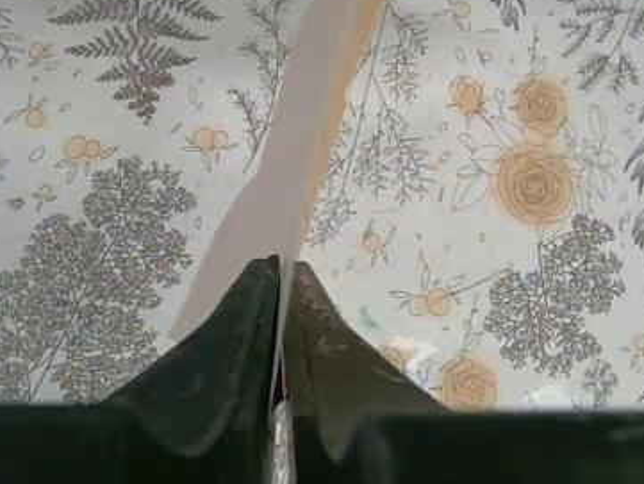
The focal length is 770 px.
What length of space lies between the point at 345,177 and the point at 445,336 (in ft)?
0.29

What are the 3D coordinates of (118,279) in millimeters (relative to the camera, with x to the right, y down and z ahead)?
(-93, 17, 348)

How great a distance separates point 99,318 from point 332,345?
0.27 metres

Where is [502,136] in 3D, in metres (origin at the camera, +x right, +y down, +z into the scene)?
(0.090, -0.053, 0.387)

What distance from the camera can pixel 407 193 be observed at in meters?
0.38

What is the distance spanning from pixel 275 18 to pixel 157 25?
0.06 metres

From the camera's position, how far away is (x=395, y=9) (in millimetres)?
388

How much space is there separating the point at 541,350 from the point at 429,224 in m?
0.08

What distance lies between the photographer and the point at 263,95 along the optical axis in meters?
0.37

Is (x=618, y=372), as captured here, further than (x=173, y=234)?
Yes

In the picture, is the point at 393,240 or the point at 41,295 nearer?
the point at 41,295

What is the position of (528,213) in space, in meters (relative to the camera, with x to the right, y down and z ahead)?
(0.102, -0.015, 0.383)

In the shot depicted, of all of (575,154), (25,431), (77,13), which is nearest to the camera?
(25,431)

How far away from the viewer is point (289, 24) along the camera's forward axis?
37.9 cm

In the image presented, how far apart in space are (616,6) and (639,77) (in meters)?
0.04

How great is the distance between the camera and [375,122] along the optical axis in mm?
378

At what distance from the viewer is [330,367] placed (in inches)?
3.65

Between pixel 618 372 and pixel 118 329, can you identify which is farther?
pixel 618 372

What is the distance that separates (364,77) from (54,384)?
20.5cm

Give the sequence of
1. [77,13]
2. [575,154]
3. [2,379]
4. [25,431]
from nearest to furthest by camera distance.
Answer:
1. [25,431]
2. [2,379]
3. [77,13]
4. [575,154]

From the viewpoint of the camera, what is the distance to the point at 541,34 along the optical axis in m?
0.40

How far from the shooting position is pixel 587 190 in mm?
390

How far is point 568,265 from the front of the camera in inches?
15.06
